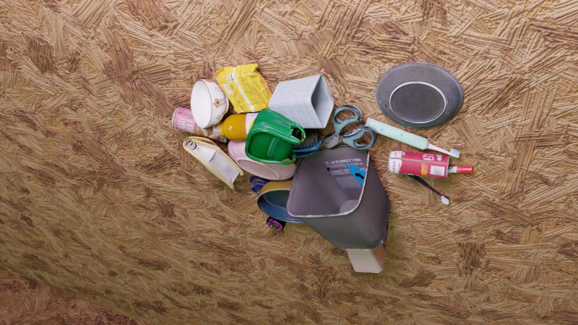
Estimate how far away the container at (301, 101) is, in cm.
102.5
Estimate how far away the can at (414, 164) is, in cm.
108.6
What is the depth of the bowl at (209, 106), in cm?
110.6
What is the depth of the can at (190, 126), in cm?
119.4
